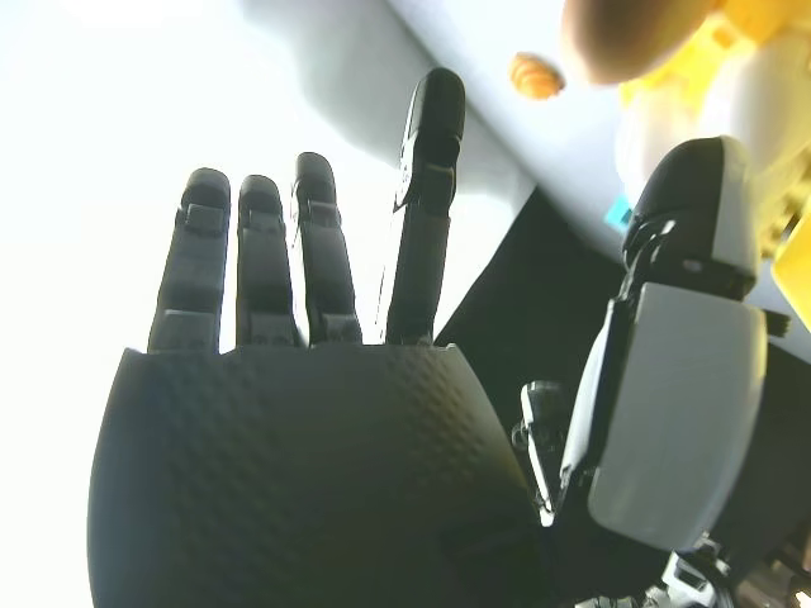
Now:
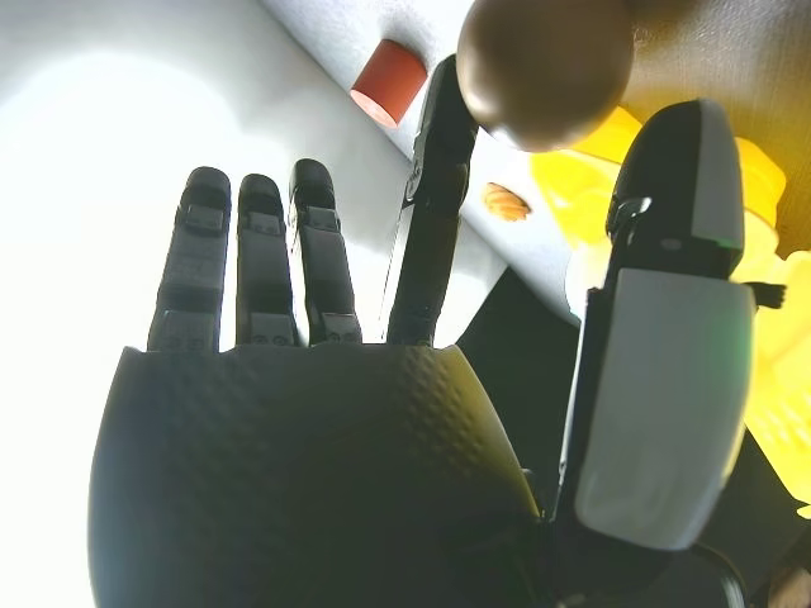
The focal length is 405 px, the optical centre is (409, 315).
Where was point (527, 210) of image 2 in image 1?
[560, 84]
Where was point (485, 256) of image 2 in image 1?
[511, 174]
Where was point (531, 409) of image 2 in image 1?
[563, 345]
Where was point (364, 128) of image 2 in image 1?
[375, 16]
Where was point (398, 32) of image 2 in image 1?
out of view
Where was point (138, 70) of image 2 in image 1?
out of view
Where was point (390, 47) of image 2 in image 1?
out of view
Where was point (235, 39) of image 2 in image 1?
out of view
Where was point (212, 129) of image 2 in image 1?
[212, 14]
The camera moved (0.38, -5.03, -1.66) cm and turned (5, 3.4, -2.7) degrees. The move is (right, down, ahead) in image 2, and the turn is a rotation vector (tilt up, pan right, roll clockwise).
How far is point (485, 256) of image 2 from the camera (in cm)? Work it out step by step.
Match in image 1: (511, 174)
Lens distortion: small
With the camera's turn undone = (511, 174) rotated by (-5, -3.4, 2.7) degrees = (489, 218)
Shift in y = 218 - 256 = -38 px
Pixels from centre = 218 - 315 = -97 px
Depth = (focal length * move down - pixels from centre * move ahead) / shift = (405 * (-5.03) - (-97) * (-1.66)) / (-38) = (-2037.15 - 161.02) / (-38) = -2198.17 / (-38) = 57.8 cm
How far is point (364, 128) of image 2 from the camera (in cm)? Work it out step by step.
Match in image 1: (375, 16)
Lens distortion: too large to triangulate
Depth ≈ 35.1 cm
